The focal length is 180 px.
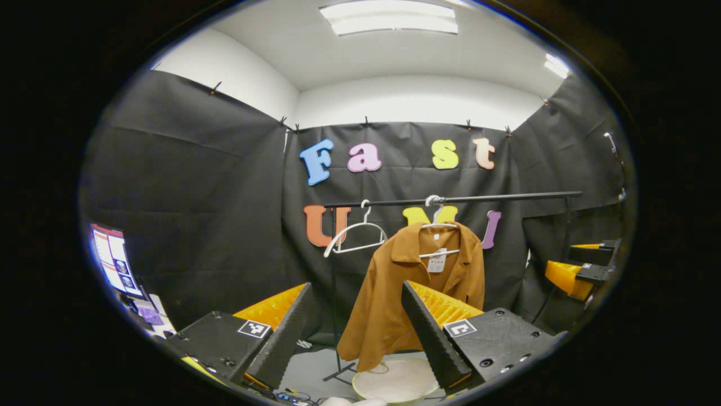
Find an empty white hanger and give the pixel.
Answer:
(355, 237)

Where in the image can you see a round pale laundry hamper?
(396,383)

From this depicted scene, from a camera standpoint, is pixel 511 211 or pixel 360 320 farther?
pixel 511 211

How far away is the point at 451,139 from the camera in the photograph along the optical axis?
1016 mm

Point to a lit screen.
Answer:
[113, 256]

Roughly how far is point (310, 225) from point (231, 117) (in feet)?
2.906

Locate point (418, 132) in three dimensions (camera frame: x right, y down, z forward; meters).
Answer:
(0.356, -0.554, 1.068)

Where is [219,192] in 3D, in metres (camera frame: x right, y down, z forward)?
(-0.671, -0.077, 0.645)

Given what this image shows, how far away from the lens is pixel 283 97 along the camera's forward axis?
1494 millimetres

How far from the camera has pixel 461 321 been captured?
0.222ft

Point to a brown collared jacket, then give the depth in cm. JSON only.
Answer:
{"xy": [394, 294], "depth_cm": 40.5}

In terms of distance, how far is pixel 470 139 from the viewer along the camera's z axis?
3.236 ft

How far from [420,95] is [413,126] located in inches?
30.79

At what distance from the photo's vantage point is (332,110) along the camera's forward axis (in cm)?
160.2

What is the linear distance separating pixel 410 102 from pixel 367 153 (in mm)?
934

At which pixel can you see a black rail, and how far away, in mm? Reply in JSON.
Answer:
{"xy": [507, 197], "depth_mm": 342}

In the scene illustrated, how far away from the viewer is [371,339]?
0.351 meters

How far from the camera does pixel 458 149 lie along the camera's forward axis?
100.1 centimetres

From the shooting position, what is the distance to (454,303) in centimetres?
9.6

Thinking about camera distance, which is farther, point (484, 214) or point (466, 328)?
point (484, 214)

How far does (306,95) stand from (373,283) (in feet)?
7.599

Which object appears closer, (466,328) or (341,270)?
(466,328)
